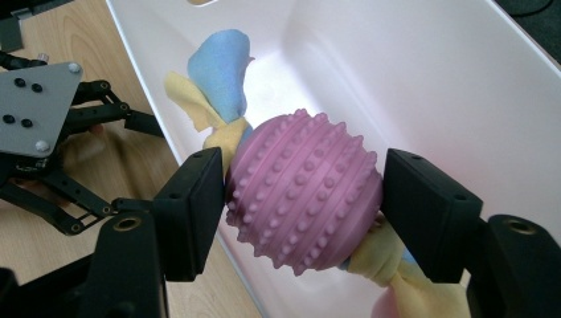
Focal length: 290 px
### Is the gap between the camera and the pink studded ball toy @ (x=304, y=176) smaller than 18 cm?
yes

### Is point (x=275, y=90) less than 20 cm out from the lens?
no

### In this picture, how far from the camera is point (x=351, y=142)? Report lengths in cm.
It's about 9.6 cm away.

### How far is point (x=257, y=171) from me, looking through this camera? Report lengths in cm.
Estimated at 9.0 cm.

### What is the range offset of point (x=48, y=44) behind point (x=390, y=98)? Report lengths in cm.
5.7 cm, approximately.

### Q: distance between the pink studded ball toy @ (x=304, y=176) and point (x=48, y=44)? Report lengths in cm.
Roughly 37.2 cm in a straight line.

